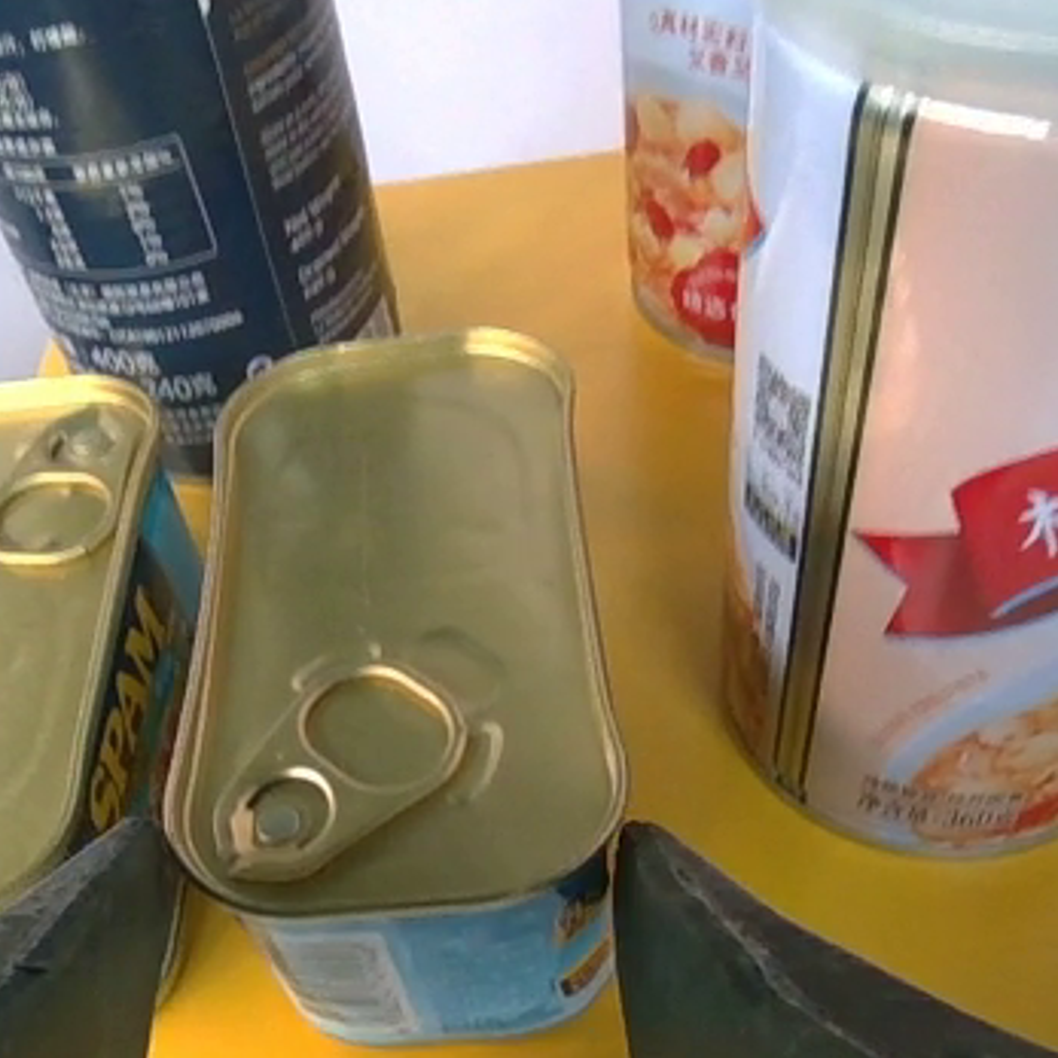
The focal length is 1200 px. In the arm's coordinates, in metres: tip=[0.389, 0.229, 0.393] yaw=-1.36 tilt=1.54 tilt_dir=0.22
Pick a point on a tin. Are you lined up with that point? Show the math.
Tin: pixel (397, 779)
Going straight down, the gripper lands at: (388, 844)
Offset right in the image ≈ 0.003 m
Offset up in the image ≈ 0.004 m
Image right, in the arm's axes = (cos(yaw), sin(yaw)) = (cos(-1.36), sin(-1.36)) = (0.209, -0.978)
Image up, in the arm's axes = (-sin(yaw), cos(yaw)) = (0.978, 0.209)
Move = offset right · image right + offset up · image up = 0.003 · (0.209, -0.978) + 0.004 · (0.978, 0.209) = (0.005, -0.002) m
New position = tip + move = (0.389, 0.229) + (0.005, -0.002) = (0.394, 0.227) m
Length of the move = √(0.005² + (-0.002)²) = 0.005 m
Lined up (within 0.02 m)? 0.005 < 0.02, so yes
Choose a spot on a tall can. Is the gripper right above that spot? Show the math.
Tall can: pixel (160, 129)
Going straight down, the gripper lands at: (388, 844)
Offset right in the image ≈ -0.030 m
Offset up in the image ≈ 0.114 m
Image right, in the arm's axes = (cos(yaw), sin(yaw)) = (cos(-1.36), sin(-1.36)) = (0.209, -0.978)
Image up, in the arm's axes = (-sin(yaw), cos(yaw)) = (0.978, 0.209)
Move = offset right · image right + offset up · image up = -0.030 · (0.209, -0.978) + 0.114 · (0.978, 0.209) = (0.105, 0.053) m
New position = tip + move = (0.389, 0.229) + (0.105, 0.053) = (0.494, 0.282) m
Length of the move = √(0.105² + 0.053²) = 0.118 m
Lined up (within 0.02 m)? 0.118 ≥ 0.02, so no
